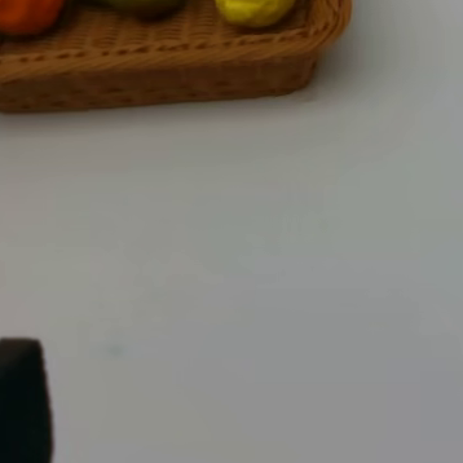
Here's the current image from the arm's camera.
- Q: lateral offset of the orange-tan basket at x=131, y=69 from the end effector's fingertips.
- left by 13.2cm
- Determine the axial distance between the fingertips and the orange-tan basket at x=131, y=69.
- around 38.4cm
